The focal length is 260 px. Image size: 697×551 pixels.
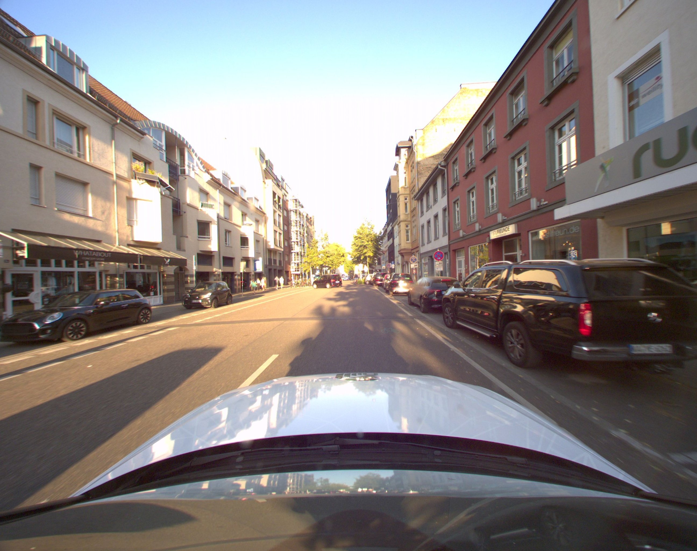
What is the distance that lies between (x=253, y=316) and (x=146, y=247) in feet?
37.3

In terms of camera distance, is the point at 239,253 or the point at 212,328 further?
the point at 239,253

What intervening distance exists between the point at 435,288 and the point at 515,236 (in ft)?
17.8

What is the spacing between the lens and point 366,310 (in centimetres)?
1128

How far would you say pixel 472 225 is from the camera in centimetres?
1548

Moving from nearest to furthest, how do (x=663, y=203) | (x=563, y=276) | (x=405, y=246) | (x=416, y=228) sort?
1. (x=563, y=276)
2. (x=663, y=203)
3. (x=416, y=228)
4. (x=405, y=246)

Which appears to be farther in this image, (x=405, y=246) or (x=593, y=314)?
(x=405, y=246)

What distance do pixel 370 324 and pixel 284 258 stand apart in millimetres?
40672

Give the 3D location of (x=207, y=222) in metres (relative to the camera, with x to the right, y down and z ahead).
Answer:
(-12.47, -4.32, 22.37)

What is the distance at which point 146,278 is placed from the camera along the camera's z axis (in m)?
17.9

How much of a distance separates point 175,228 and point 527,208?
76.3ft

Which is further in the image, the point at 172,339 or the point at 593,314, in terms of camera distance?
the point at 172,339

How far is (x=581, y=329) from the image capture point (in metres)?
3.10

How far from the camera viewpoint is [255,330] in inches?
293

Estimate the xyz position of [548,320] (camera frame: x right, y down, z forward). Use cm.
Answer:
(279, 66, 373)

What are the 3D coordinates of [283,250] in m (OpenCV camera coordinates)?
(-11.46, -3.85, 42.67)

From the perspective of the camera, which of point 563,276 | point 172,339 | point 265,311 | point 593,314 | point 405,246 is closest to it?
point 593,314

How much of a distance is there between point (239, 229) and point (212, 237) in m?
7.05

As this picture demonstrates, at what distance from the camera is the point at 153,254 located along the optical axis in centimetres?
1710

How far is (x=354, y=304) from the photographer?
13.5m

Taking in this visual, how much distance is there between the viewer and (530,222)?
10245 mm

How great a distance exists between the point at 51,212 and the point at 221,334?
11.0m

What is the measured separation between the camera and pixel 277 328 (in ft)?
24.8
